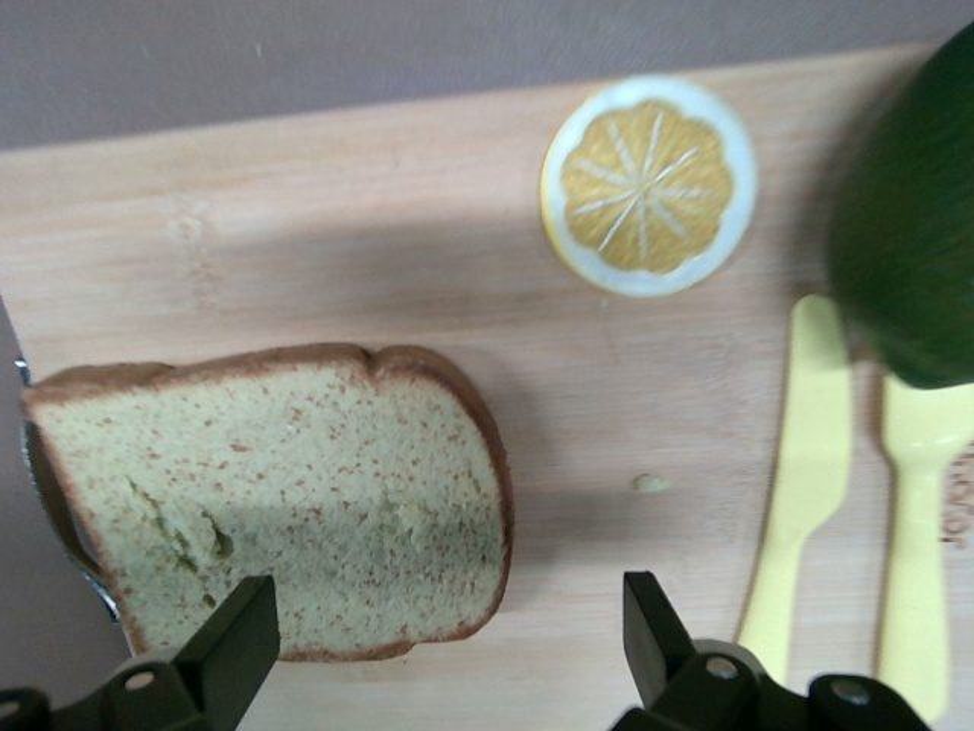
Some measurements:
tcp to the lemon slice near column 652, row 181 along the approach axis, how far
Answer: Approximately 1.0 centimeters.
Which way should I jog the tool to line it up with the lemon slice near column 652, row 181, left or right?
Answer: From what I can see, right.
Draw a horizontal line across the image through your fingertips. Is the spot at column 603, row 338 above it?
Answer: Yes.
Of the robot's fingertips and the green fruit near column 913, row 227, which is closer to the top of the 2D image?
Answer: The green fruit near column 913, row 227 is nearer the top of the 2D image than the robot's fingertips.
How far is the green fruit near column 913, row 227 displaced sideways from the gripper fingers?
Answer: Roughly 9.7 centimeters right for the green fruit near column 913, row 227.
